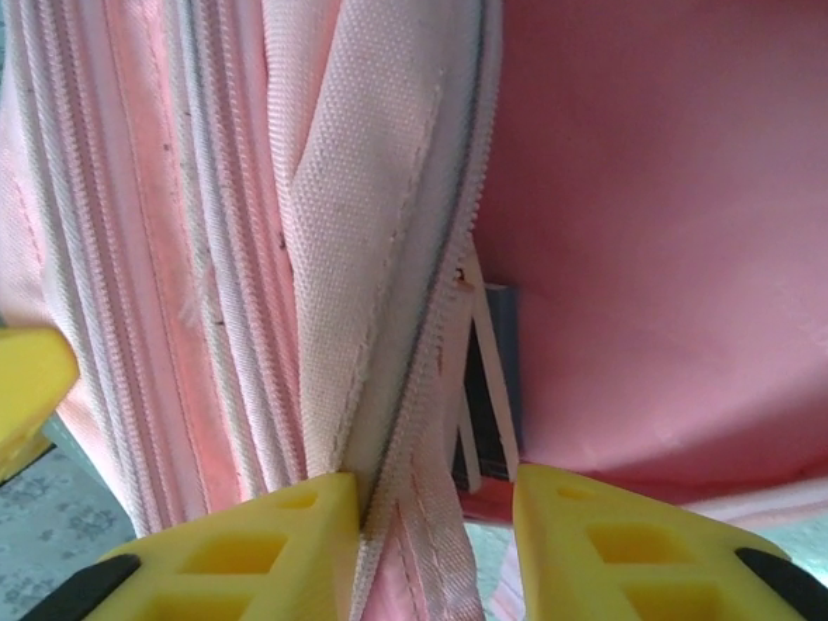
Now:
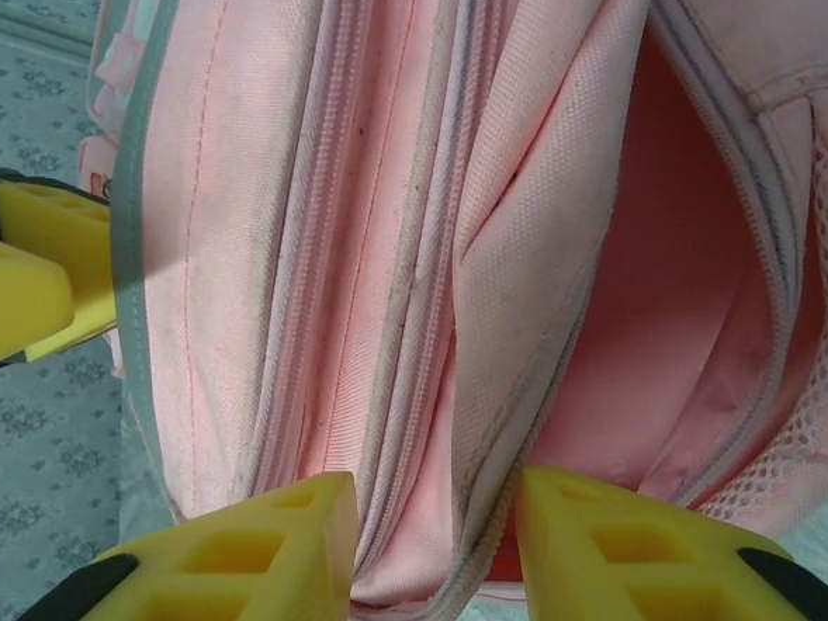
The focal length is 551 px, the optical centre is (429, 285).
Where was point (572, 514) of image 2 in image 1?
on the gripper
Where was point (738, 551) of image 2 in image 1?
on the gripper
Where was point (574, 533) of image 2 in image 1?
on the gripper
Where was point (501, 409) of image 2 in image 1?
moved
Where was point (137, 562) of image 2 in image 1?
on the gripper
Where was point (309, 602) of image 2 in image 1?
on the gripper
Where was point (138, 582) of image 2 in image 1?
on the gripper
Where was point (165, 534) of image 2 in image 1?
on the gripper
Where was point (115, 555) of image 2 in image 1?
on the gripper
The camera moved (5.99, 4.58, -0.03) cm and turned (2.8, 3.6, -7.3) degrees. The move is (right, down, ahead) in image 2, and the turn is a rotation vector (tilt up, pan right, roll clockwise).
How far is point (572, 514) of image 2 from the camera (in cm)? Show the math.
In image 1: it moves with the camera, so can't triangulate
Depth by eye ≈ 7.2 cm
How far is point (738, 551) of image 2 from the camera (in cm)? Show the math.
In image 1: it moves with the camera, so can't triangulate
Depth by eye ≈ 6.2 cm
